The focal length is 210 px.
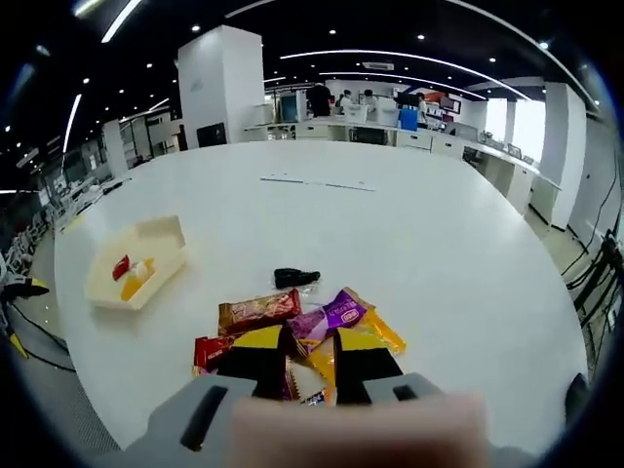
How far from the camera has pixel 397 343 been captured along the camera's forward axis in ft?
0.492

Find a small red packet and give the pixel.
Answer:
(121, 266)

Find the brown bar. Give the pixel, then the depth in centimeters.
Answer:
[258,310], 18.1 centimeters

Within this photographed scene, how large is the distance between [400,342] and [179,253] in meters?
0.265

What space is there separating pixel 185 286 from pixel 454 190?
61.0 cm

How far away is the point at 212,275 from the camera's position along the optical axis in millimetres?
238

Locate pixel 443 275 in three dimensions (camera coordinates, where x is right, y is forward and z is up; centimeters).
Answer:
(16.7, 21.7, -4.8)

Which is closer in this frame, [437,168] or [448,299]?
[448,299]

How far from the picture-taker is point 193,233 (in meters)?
0.319

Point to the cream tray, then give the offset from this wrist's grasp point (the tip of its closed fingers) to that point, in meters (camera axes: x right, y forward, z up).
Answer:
(156, 244), offset (-0.277, 0.159, 0.043)

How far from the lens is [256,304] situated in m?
0.187

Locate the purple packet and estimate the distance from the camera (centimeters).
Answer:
(330, 316), 16.9 centimeters

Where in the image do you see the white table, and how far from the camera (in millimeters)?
[419, 253], 252 millimeters

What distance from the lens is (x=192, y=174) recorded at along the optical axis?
25.87 inches

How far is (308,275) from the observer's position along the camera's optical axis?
22.3 cm

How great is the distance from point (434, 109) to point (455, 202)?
5.688m

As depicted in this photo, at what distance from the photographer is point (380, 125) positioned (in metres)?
1.990

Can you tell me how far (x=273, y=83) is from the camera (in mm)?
5298

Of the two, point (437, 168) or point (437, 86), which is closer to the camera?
point (437, 168)

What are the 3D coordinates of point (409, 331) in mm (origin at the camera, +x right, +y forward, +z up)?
(94, 165, -89)

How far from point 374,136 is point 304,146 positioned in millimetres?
2547

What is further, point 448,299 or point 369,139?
point 369,139
